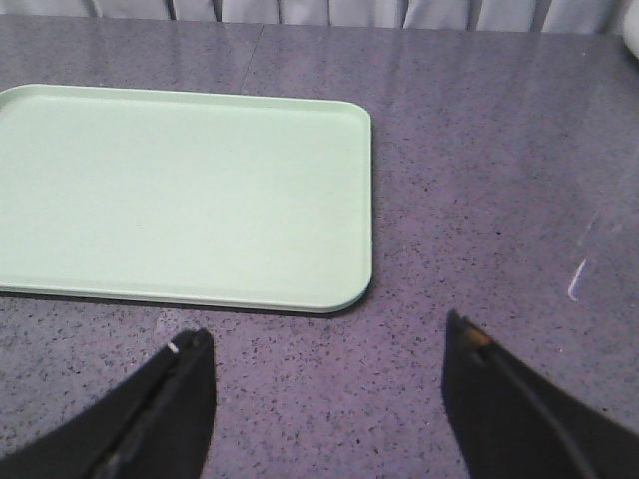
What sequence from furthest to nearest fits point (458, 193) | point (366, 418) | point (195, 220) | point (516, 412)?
point (458, 193), point (195, 220), point (366, 418), point (516, 412)

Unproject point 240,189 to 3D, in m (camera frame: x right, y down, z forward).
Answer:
(-0.062, -0.032, 0.402)

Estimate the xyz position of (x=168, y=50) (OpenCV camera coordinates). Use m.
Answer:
(-0.179, -0.215, 0.600)

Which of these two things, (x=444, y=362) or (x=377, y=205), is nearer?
(x=444, y=362)

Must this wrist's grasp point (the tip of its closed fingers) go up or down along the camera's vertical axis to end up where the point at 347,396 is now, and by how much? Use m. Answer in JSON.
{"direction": "down", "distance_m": 0.062}

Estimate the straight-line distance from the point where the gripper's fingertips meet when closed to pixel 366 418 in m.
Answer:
0.17

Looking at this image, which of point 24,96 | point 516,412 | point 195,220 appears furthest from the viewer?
point 24,96

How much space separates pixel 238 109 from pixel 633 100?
0.41 metres

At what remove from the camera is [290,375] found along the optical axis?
28.2 centimetres

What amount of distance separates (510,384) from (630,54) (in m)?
0.67

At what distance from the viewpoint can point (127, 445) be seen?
2.79 inches

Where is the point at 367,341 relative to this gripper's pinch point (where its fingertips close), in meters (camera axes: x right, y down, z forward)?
(0.028, 0.037, 0.183)

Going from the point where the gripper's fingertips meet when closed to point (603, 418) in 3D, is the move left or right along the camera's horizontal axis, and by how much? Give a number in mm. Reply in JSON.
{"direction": "right", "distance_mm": 40}

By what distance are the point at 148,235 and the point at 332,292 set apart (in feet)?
0.47

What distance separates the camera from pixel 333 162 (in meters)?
0.43

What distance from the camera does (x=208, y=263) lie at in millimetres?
341

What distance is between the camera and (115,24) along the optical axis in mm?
654

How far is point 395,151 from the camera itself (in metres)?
0.45

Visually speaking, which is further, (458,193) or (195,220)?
(458,193)

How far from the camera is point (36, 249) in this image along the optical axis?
13.75 inches

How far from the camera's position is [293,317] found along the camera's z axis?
12.27 inches

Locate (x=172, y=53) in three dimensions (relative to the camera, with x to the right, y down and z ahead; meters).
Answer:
(-0.173, -0.210, 0.595)

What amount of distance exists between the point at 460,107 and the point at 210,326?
348 millimetres

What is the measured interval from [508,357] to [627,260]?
0.32 meters

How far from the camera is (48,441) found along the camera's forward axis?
7.1 cm

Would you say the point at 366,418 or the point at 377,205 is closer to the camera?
the point at 366,418

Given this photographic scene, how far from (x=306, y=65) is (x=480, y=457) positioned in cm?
53.8
